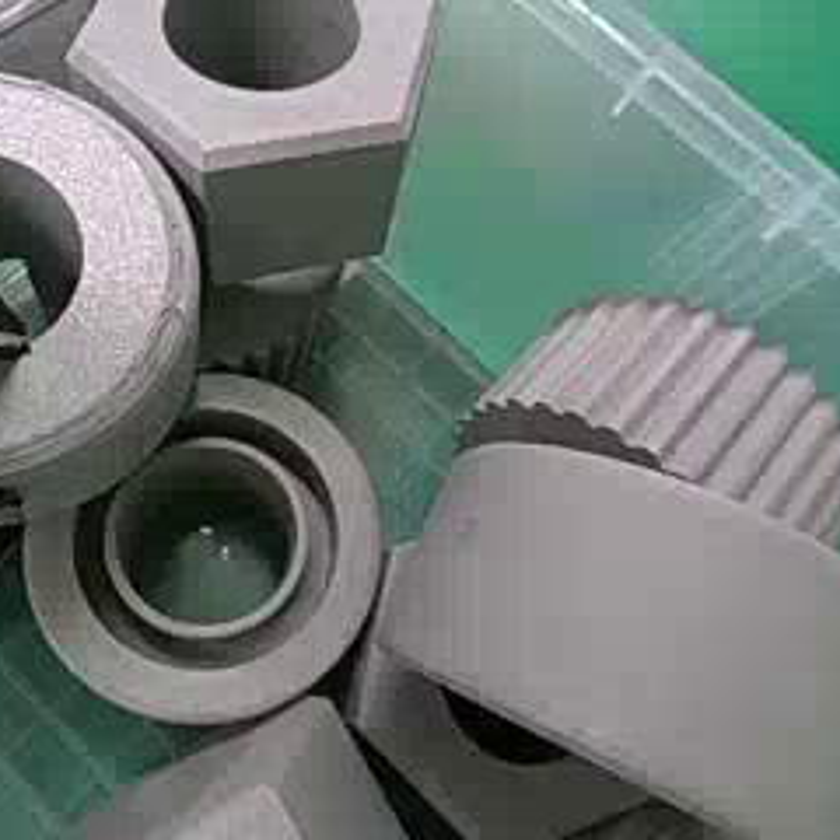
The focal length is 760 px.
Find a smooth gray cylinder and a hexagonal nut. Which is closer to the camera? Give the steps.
Smooth gray cylinder: at (628, 610), depth ≈ 12.6 cm
Hexagonal nut: at (285, 131), depth ≈ 17.0 cm
Compare the depths: 12.6 < 17.0
Answer: smooth gray cylinder
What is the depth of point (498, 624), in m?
0.134
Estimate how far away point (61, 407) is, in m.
0.144
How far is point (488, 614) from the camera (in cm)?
13.7
